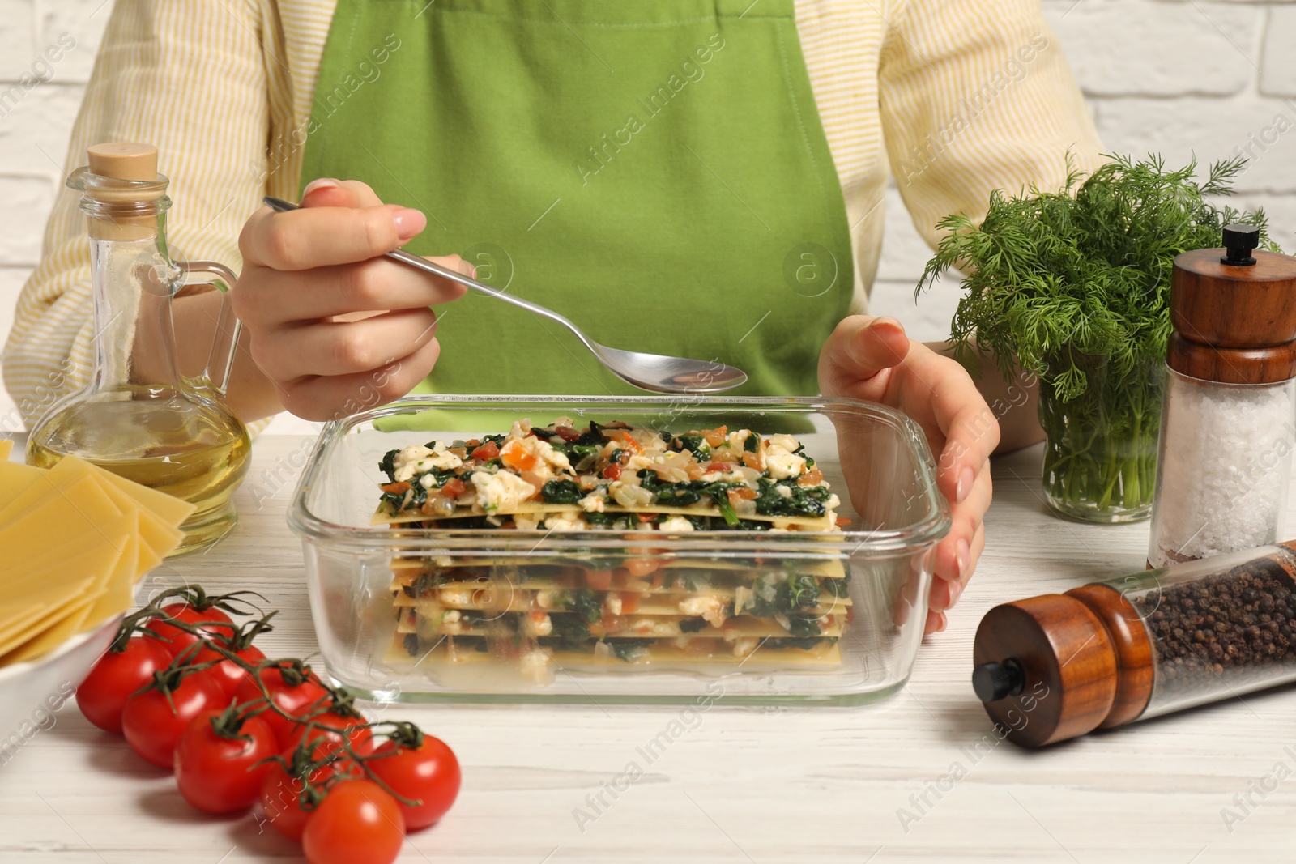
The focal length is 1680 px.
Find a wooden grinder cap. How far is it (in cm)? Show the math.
Pixel: (1045, 669)
Endpoints: (1015, 602), (1075, 736)
Apparent size = √((1075 - 1015)² + (736 - 602)²) = 147 px
Real size ≈ 4.7 cm
Depth = focal length × real size / apparent size = 1680 × 4.7 / 147 = 53.7 cm
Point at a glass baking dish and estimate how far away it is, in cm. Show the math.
Pixel: (703, 556)
Endpoints: (309, 566), (931, 556)
Apparent size = √((931 - 309)² + (566 - 556)²) = 622 px
Real size ≈ 20.7 cm
Depth = focal length × real size / apparent size = 1680 × 20.7 / 622 = 55.9 cm
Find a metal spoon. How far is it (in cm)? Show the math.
Pixel: (611, 359)
Endpoints: (265, 200), (735, 386)
Apparent size = √((735 - 265)² + (386 - 200)²) = 505 px
Real size ≈ 20.5 cm
Depth = focal length × real size / apparent size = 1680 × 20.5 / 505 = 68.2 cm
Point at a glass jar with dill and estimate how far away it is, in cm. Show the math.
Pixel: (1086, 313)
Endpoints: (1071, 516), (1110, 155)
Apparent size = √((1110 - 1071)² + (516 - 155)²) = 363 px
Real size ≈ 14.5 cm
Depth = focal length × real size / apparent size = 1680 × 14.5 / 363 = 67.1 cm
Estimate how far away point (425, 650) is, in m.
0.56
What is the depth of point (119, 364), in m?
0.64
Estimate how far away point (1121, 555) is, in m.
0.67
